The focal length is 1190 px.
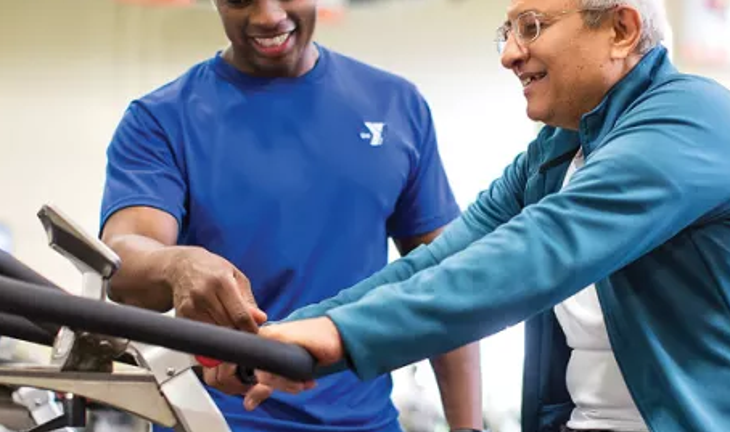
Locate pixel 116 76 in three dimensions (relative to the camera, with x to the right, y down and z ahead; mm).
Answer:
(-2309, -1300, 11321)

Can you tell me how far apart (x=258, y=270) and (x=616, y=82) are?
763 mm

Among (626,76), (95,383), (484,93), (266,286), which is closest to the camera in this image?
(95,383)

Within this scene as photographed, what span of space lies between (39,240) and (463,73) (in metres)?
4.20

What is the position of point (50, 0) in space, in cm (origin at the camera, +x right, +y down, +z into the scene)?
(-292, -200, 1138)

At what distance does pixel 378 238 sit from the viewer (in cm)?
229

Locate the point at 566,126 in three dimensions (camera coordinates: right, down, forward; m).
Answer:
(0.31, -0.14, 1.80)

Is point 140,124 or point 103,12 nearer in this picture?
point 140,124

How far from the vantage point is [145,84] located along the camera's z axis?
11.3 m

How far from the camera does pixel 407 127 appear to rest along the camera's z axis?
2.37m

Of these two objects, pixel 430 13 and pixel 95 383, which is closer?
pixel 95 383

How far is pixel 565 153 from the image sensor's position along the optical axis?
1.85 metres

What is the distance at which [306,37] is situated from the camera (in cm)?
229

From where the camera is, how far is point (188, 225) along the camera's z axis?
220cm

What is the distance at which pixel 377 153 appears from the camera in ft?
7.50

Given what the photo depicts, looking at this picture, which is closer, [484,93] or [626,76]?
[626,76]

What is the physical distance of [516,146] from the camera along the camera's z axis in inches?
425

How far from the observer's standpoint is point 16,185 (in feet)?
36.0

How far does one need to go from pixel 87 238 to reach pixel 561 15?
0.80 m

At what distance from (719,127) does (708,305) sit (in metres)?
0.22

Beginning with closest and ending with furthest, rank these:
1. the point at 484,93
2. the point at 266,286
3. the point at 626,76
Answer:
the point at 626,76 < the point at 266,286 < the point at 484,93

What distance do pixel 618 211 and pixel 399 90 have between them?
3.52 ft

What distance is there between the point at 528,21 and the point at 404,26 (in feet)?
32.0
